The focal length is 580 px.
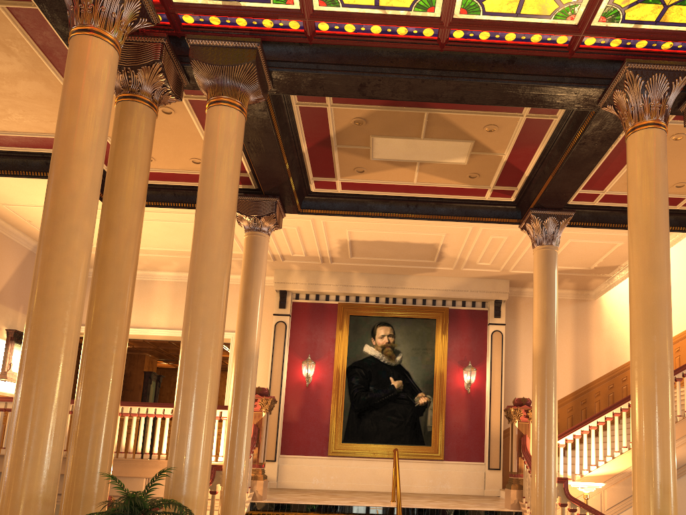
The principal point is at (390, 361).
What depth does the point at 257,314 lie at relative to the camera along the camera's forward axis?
8.26m

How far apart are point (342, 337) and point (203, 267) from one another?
8164mm

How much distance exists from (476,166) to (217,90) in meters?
3.82

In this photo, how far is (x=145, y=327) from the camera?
1334 centimetres

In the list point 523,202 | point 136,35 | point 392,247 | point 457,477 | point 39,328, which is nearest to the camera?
point 39,328

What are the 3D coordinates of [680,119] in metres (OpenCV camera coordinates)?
(3.31, -2.77, 6.68)

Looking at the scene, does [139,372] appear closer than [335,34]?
No

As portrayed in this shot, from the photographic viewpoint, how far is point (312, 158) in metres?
7.87

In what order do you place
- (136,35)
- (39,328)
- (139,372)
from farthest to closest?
1. (139,372)
2. (136,35)
3. (39,328)

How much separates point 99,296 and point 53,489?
1707mm

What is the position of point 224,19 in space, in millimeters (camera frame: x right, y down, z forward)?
(-1563, -3151, 5368)

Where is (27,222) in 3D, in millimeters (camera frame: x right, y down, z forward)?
(-6691, -2561, 10735)

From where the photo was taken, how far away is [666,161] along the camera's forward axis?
210 inches

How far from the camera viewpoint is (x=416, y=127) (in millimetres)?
7030

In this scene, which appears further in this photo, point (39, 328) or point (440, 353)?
point (440, 353)

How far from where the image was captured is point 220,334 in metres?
5.02

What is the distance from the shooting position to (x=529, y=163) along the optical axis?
7.80 meters

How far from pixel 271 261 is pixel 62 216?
842 cm

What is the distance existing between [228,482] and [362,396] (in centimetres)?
546

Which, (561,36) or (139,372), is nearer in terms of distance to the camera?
(561,36)

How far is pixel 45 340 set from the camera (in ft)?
13.2

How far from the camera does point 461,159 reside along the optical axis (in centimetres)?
775

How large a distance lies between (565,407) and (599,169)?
668cm
